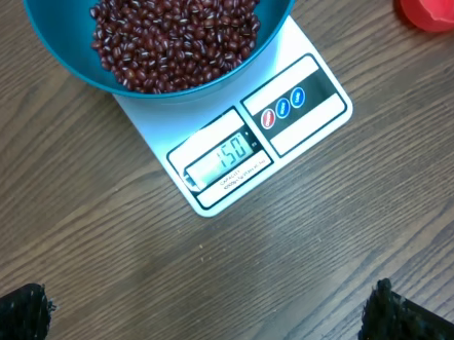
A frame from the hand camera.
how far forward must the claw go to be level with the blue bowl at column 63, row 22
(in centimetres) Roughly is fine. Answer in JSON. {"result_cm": 18}
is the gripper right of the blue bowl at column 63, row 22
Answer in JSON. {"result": true}
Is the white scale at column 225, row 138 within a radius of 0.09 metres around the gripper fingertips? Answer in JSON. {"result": false}
